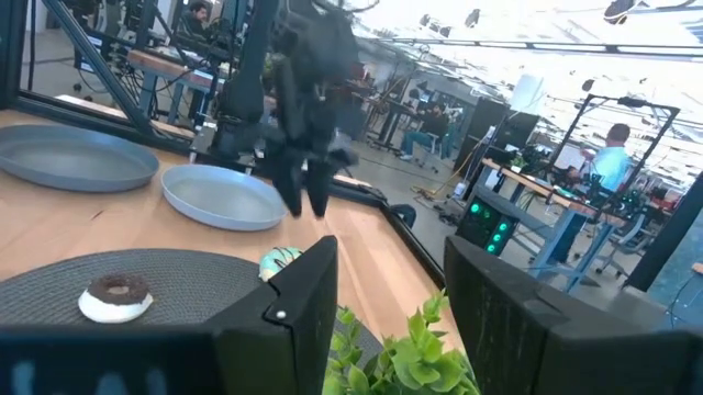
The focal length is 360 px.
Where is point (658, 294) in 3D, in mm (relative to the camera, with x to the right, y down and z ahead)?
(3026, 958, 3466)

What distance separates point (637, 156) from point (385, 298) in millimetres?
4316

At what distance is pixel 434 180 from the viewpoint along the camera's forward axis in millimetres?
4451

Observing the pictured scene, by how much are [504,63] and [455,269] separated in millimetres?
4975

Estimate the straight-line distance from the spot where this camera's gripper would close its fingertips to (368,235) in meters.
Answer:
0.553

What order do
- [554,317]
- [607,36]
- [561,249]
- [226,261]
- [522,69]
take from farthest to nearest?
[522,69] → [607,36] → [561,249] → [226,261] → [554,317]

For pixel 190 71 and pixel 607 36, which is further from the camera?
pixel 607 36

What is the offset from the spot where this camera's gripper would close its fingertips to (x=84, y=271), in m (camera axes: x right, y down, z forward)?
(-0.241, 0.046, 0.197)

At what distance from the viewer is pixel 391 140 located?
4737 mm

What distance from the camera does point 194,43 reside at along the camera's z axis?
2126mm

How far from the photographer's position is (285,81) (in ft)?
1.383

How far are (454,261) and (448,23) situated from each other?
500.2 centimetres

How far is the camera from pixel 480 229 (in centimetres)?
349.0

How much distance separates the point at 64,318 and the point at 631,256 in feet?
15.383

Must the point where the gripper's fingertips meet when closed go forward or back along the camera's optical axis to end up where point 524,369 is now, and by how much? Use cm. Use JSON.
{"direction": "back", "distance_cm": 4.5}

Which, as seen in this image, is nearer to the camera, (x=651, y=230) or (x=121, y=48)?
(x=121, y=48)

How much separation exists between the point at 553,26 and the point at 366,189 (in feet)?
14.452

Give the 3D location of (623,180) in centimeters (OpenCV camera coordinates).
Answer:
(271.5, -16.6, 351.2)

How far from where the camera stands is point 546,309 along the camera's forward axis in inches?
2.46

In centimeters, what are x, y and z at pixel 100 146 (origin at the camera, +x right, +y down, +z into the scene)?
(-39.2, -8.0, 55.6)

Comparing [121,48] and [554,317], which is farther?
[121,48]

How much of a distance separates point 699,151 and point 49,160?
4.746 meters

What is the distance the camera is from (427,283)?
0.558 metres

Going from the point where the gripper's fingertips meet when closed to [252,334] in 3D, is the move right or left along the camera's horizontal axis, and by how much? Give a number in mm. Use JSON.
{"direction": "left", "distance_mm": 24}

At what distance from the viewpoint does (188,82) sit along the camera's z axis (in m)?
1.820

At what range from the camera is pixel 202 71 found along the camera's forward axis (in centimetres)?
189.3

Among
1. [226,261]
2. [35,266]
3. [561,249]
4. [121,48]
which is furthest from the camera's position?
[561,249]
